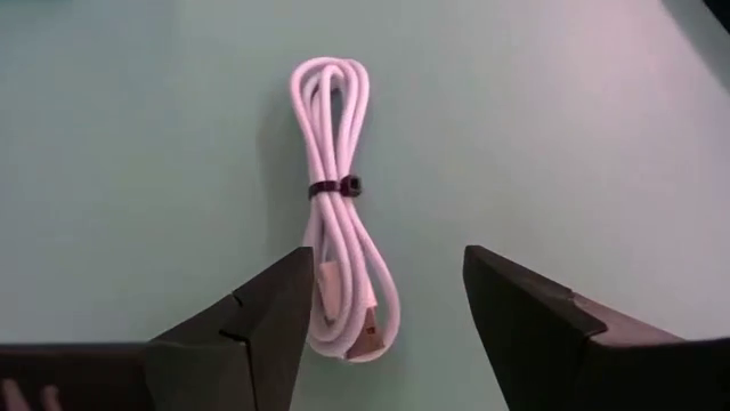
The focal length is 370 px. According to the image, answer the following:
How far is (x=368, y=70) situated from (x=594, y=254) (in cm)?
11.1

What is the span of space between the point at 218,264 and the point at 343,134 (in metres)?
0.061

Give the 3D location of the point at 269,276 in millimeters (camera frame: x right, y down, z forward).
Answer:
(-20, 16, 81)

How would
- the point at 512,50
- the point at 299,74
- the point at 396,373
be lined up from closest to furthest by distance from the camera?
the point at 396,373, the point at 299,74, the point at 512,50

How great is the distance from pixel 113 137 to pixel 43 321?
0.065m

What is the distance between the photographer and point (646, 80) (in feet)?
0.522

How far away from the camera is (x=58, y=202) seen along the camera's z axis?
126 millimetres

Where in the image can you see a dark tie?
[333, 186]

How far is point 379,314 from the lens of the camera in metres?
0.118

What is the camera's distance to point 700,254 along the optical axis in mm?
134

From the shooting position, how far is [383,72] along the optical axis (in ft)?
0.502

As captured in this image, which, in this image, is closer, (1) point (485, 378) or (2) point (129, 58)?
(1) point (485, 378)

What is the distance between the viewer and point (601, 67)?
160 mm

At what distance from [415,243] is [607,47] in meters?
0.129

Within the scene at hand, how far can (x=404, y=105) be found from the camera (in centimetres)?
14.8

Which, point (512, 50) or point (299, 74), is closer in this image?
point (299, 74)

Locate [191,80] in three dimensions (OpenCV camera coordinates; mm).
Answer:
(-68, -48, 146)

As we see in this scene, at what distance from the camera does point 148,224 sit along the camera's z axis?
4.94 inches
